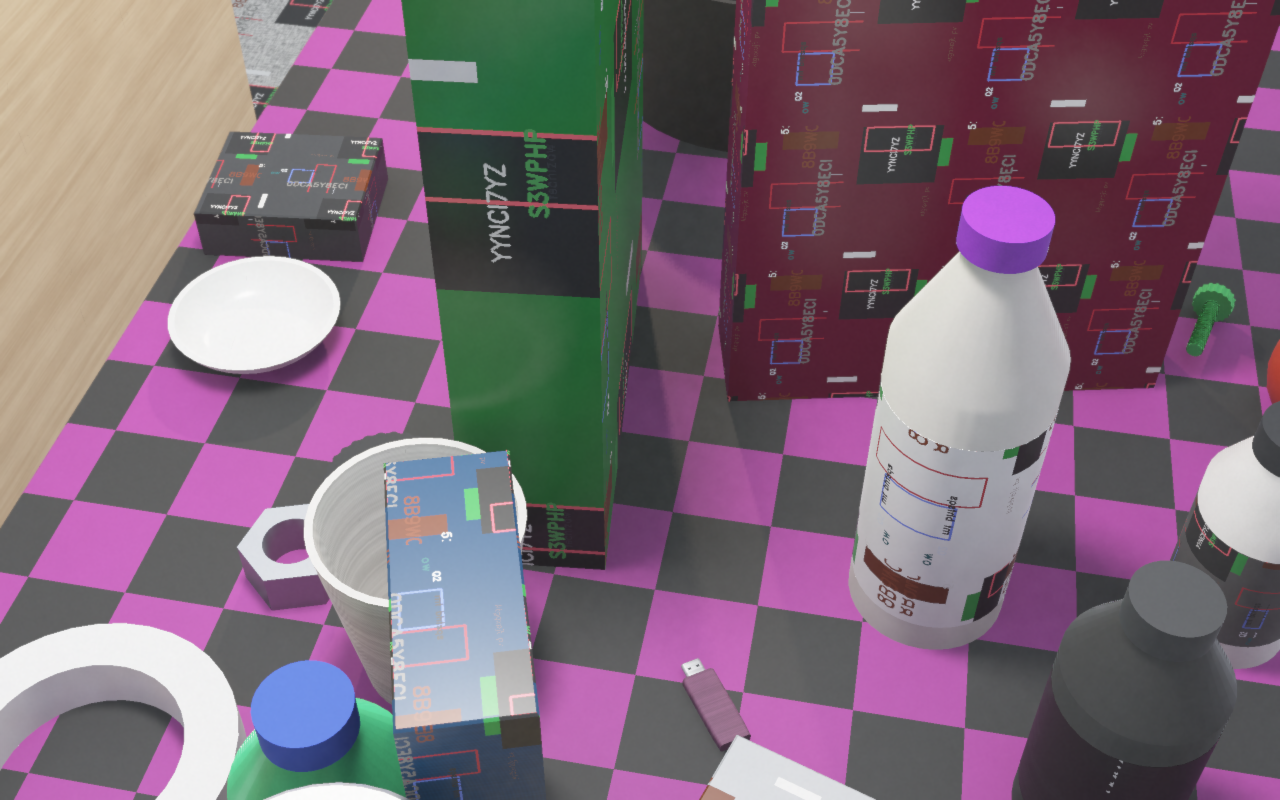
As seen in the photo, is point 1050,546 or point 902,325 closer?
point 902,325

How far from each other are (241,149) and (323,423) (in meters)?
0.19

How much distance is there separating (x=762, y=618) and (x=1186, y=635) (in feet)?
0.66

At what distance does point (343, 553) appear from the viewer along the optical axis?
1.902ft

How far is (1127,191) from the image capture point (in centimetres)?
63.6

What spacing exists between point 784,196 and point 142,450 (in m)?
0.31

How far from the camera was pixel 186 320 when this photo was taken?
2.411 ft

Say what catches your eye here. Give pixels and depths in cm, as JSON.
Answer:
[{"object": "nut", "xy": [275, 576], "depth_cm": 61.5}]

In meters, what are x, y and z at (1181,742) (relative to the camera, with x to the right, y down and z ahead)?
(0.172, 0.109, 0.482)

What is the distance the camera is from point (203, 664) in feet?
1.91

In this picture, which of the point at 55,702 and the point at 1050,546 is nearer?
the point at 55,702

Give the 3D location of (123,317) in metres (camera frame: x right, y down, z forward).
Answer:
(-0.417, -0.067, 1.227)

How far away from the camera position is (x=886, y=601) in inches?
23.88

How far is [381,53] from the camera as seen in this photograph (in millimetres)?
922

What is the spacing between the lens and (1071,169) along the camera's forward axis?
62.6 cm

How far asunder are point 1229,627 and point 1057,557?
8.0cm

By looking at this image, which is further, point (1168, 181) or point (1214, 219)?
point (1214, 219)

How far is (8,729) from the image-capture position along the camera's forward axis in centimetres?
57.4
